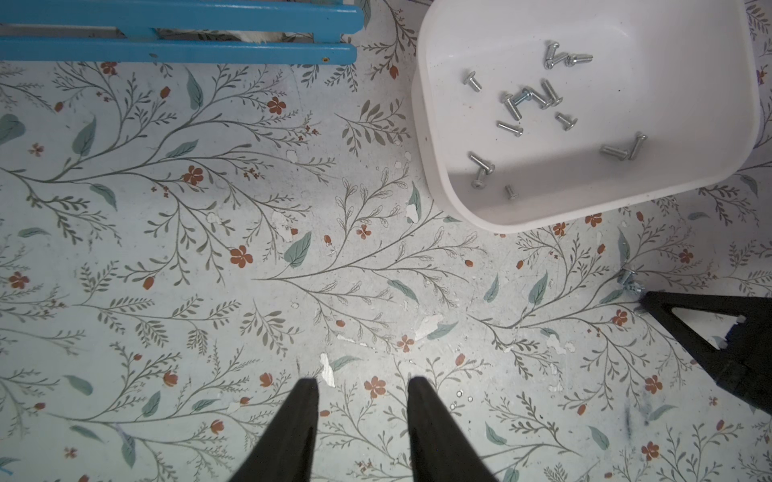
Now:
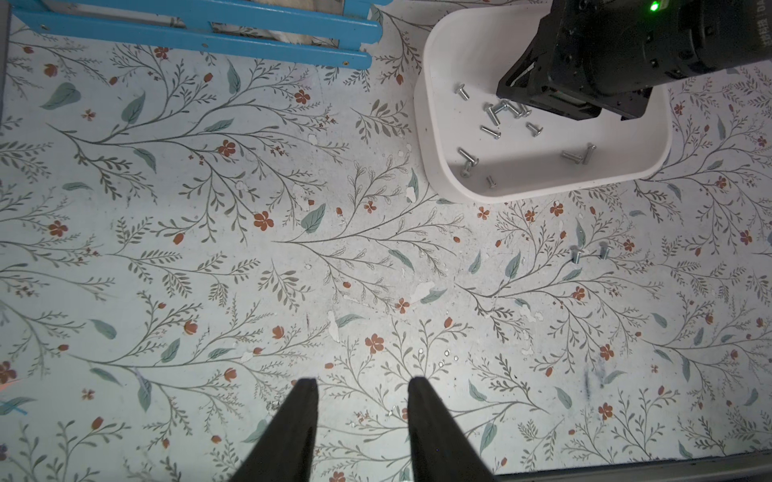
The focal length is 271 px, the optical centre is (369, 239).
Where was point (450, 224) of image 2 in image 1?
[460, 245]
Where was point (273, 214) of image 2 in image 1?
[251, 248]
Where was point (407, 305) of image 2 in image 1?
[411, 342]
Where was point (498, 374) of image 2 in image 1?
[521, 414]
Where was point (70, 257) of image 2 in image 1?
[36, 310]
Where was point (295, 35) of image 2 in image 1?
[257, 33]
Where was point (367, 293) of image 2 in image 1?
[364, 332]
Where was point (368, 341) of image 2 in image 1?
[368, 385]
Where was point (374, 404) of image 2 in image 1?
[377, 452]
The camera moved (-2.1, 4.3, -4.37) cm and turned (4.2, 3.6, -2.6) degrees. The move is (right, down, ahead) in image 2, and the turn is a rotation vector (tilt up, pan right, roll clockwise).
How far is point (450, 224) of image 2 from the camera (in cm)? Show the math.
In image 1: (460, 245)
Lens distortion: small
With the camera's turn undone = (460, 245) rotated by (-4.2, -3.6, 2.6) degrees = (441, 268)
Parallax in y = 268 - 224 = 44 px
Pixels from centre = 268 - 239 = 29 px
Depth = (focal length * move down - pixels from centre * move ahead) / parallax = (271 * 4.3 - 29 * (-4.37)) / 44 = (1165.3 - (-126.73)) / 44 = 1292.03 / 44 = 29.4 cm
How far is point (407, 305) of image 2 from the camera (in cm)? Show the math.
In image 1: (411, 342)
Lens distortion: small
With the camera's turn undone = (411, 342) rotated by (-4.2, -3.6, 2.6) degrees = (389, 366)
Parallax in y = 366 - 305 = 61 px
Pixels from centre = 366 - 239 = 127 px
Depth = (focal length * move down - pixels from centre * move ahead) / parallax = (271 * 4.3 - 127 * (-4.37)) / 61 = (1165.3 - (-554.99)) / 61 = 1720.29 / 61 = 28.2 cm
